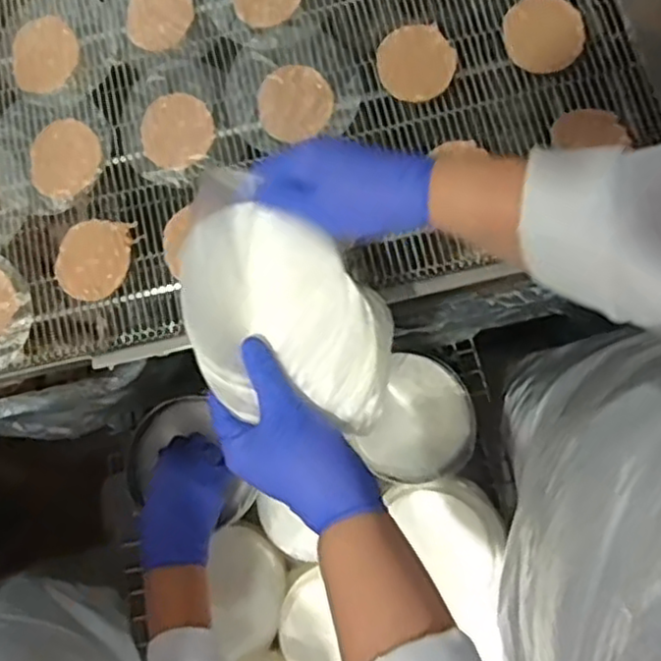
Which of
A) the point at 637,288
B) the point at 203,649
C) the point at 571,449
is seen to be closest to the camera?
the point at 637,288

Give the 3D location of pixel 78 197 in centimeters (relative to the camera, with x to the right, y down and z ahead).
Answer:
(-23.2, -12.2, 60.2)

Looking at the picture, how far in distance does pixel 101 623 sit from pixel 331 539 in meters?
0.492

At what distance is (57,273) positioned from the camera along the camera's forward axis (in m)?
0.604

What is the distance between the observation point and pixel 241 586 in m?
0.799

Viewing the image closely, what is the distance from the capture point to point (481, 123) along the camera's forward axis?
0.596 metres

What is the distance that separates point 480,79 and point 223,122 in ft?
0.767

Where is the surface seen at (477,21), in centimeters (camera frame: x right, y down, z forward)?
(13.2, -28.0, 59.8)

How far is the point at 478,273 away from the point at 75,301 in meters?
0.352

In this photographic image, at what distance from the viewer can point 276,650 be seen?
0.808m

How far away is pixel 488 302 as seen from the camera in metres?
0.745

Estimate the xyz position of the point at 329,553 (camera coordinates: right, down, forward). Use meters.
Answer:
(-0.003, 0.128, 0.435)

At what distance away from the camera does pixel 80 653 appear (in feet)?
2.396

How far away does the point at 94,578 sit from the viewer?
1.209 metres

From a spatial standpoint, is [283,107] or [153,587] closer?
[283,107]

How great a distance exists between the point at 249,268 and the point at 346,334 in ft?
0.270

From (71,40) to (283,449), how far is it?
1.451ft

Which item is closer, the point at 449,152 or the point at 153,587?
the point at 449,152

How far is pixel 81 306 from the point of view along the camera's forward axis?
1.985ft

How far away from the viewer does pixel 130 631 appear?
82.3 cm

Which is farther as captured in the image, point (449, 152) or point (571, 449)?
point (449, 152)

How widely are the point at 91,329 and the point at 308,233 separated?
9.68 inches

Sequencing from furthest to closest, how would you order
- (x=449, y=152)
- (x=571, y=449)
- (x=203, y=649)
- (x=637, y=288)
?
1. (x=203, y=649)
2. (x=449, y=152)
3. (x=571, y=449)
4. (x=637, y=288)
